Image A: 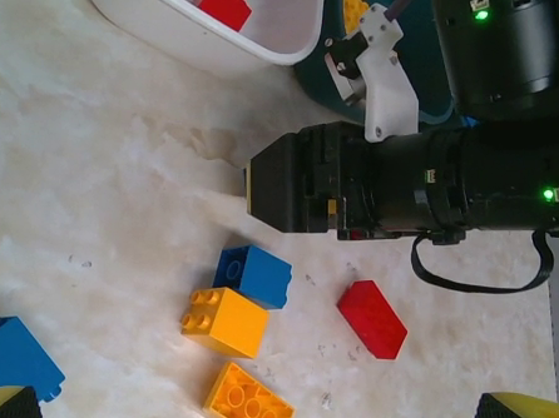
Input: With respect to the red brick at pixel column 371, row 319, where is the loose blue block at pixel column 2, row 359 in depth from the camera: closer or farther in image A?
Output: closer
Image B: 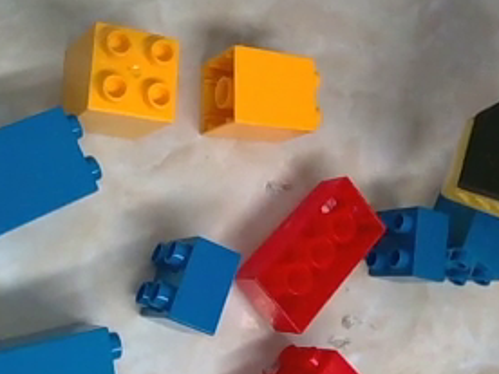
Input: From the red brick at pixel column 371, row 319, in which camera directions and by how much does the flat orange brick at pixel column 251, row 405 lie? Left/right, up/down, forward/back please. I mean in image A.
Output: 9.7 cm to the left, 4.0 cm down, 8.7 cm back
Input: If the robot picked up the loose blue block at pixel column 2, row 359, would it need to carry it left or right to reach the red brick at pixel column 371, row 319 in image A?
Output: right
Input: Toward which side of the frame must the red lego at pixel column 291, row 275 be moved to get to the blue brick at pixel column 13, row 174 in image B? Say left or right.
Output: left
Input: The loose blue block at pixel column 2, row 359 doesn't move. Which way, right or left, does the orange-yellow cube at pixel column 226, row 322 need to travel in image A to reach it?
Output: left
